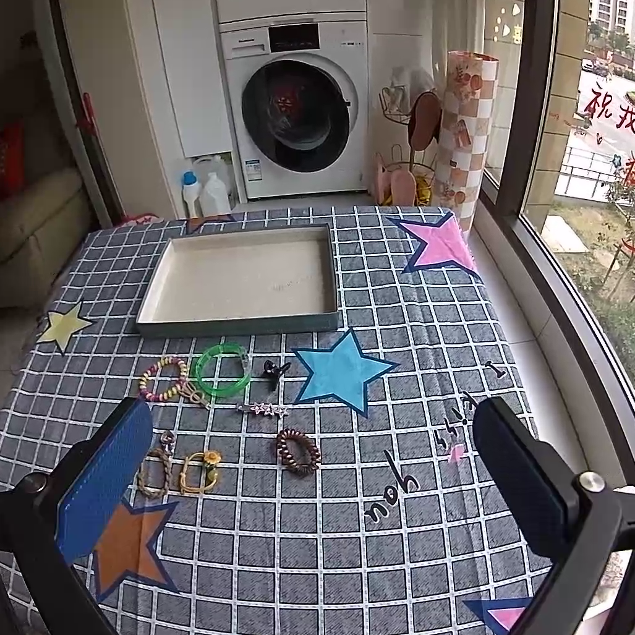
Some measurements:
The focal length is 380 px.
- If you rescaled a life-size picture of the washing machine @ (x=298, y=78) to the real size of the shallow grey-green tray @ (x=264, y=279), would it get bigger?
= no
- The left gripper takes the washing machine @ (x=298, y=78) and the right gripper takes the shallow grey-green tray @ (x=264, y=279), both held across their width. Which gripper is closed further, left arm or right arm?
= right arm
